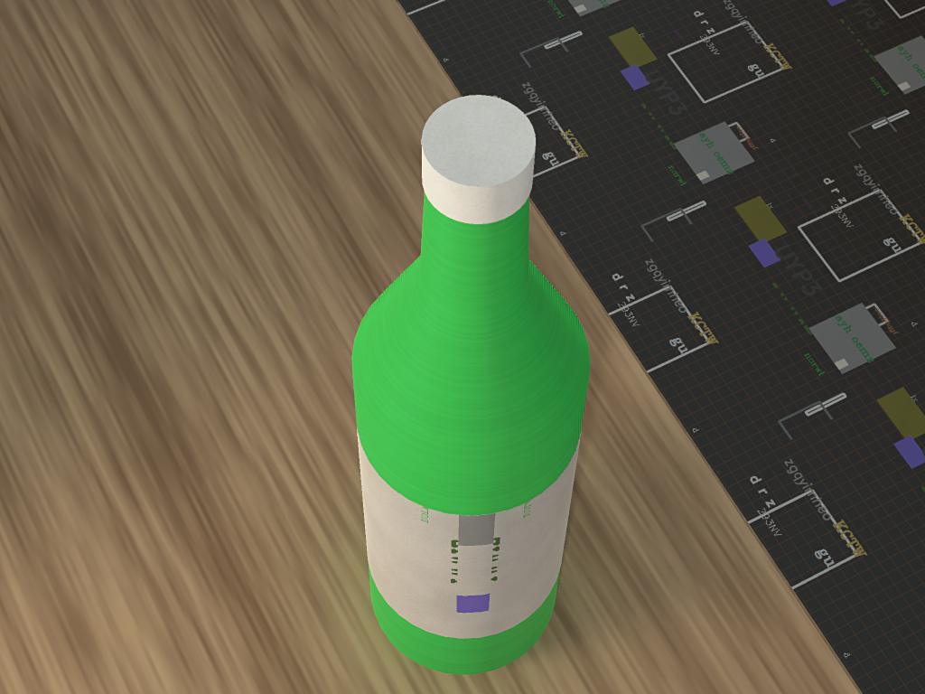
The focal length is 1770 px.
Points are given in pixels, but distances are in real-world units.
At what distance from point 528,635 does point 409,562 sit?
0.09m

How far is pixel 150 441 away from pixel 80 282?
8.9 cm

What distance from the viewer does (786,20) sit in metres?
1.90

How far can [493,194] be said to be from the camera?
0.46m

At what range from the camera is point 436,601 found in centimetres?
64.2

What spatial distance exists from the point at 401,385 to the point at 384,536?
0.336ft

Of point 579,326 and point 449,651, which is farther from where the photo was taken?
point 449,651

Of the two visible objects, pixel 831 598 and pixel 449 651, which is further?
pixel 831 598

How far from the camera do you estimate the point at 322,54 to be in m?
0.86

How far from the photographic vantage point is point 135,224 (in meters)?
0.81

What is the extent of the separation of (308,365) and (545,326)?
26.3cm

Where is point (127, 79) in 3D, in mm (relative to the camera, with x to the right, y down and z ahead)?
(-162, -129, 854)

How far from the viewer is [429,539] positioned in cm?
59.7

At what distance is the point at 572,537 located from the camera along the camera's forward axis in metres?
0.73

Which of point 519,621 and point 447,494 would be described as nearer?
point 447,494

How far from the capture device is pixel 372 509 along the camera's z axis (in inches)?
24.24

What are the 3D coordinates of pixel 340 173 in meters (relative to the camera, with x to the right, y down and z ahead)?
(-0.057, -0.081, 0.827)
